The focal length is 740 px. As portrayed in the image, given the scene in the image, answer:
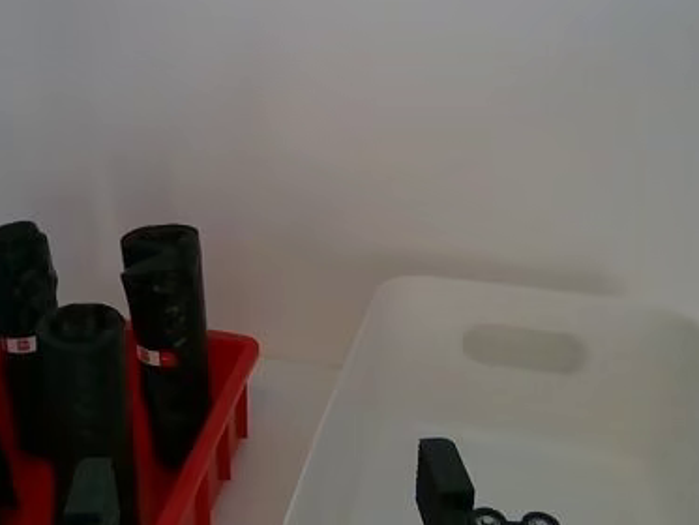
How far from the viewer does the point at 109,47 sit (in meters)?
0.54

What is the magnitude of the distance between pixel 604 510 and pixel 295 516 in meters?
0.25

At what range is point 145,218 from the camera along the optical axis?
598 millimetres

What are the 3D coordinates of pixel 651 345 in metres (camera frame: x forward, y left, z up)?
(0.491, -0.187, -0.052)

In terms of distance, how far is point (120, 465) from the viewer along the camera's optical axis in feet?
1.15

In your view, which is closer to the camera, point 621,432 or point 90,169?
point 621,432

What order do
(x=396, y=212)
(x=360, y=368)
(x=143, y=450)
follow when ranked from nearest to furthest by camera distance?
(x=360, y=368) → (x=143, y=450) → (x=396, y=212)

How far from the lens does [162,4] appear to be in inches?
20.66

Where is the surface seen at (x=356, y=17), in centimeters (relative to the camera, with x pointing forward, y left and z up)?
(50.9, -0.5, 16.9)

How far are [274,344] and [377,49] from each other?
0.26 metres

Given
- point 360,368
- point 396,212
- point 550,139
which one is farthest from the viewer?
point 396,212

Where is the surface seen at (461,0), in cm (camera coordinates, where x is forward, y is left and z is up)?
(49.5, -7.3, 17.3)

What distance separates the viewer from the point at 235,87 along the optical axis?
542 millimetres

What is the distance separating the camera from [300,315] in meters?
0.61

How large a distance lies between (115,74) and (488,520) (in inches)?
19.48

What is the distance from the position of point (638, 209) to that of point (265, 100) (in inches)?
10.70

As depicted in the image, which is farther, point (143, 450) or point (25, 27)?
point (25, 27)

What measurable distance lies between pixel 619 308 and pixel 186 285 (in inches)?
10.76

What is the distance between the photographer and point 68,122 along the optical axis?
1.881 ft

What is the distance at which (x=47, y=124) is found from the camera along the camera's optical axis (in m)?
0.58

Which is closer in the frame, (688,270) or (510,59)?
(510,59)

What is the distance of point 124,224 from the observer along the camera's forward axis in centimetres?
60.4

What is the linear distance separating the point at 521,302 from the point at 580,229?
0.08m
